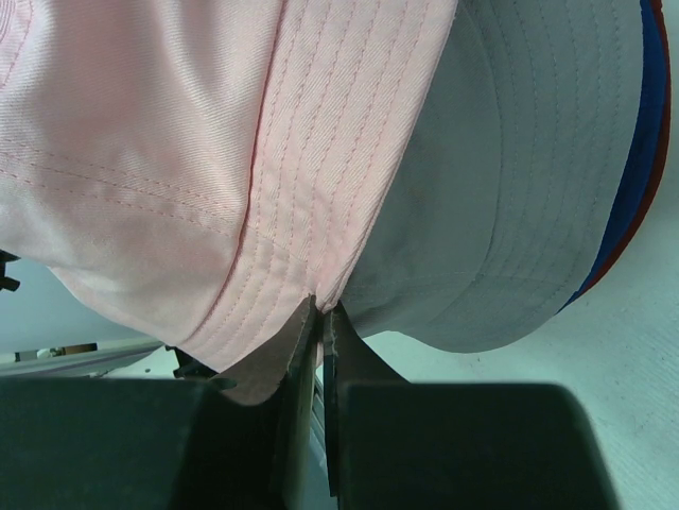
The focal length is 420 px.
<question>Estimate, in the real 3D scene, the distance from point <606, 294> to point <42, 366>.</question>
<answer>Approx. 0.857 m</answer>
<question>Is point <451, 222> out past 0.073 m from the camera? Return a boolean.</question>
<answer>True</answer>
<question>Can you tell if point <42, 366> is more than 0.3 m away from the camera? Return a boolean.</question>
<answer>True</answer>
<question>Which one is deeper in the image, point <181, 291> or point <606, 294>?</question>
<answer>Point <606, 294></answer>
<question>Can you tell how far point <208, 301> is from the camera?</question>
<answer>Approx. 0.163 m</answer>
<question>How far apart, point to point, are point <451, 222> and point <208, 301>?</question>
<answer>Approx. 0.098 m</answer>
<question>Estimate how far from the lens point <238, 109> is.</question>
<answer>Approx. 0.132 m</answer>
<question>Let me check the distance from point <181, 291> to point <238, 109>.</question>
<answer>Approx. 0.073 m</answer>
